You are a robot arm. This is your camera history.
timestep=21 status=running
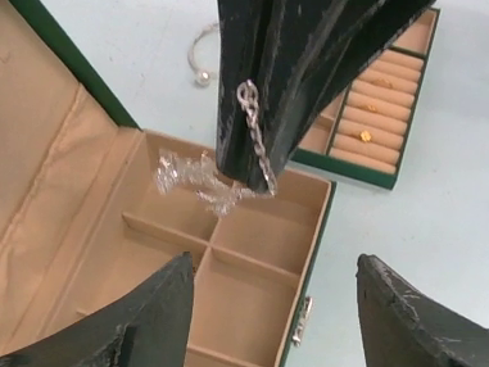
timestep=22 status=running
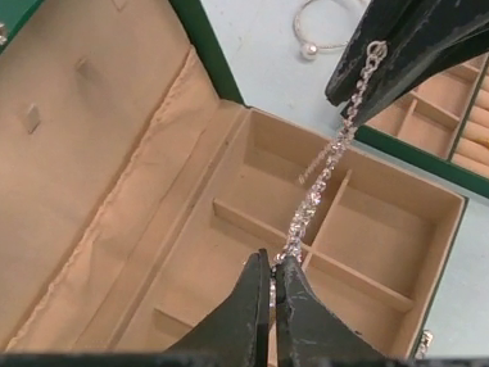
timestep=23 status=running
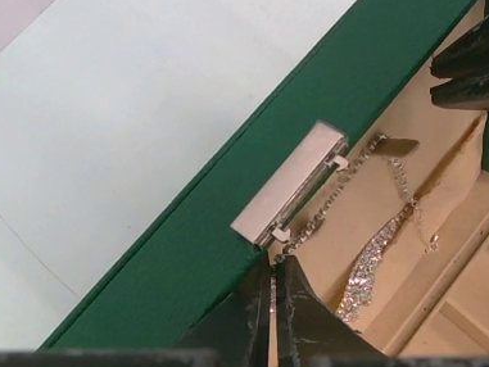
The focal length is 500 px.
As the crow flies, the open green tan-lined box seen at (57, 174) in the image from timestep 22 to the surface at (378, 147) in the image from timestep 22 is 25.6 cm.
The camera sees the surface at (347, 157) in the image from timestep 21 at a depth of 45.7 cm.
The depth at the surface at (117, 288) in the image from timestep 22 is 32.2 cm.
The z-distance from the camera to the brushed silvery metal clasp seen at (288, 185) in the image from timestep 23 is 11.5 cm.
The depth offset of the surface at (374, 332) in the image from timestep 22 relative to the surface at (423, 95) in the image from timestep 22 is -7.3 cm.
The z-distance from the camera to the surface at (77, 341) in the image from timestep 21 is 8.5 cm.
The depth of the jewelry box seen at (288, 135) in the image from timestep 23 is 12.5 cm.
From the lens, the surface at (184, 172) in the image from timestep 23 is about 35.7 cm away.
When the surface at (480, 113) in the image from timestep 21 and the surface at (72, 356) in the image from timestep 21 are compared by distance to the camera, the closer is the surface at (72, 356) in the image from timestep 21.
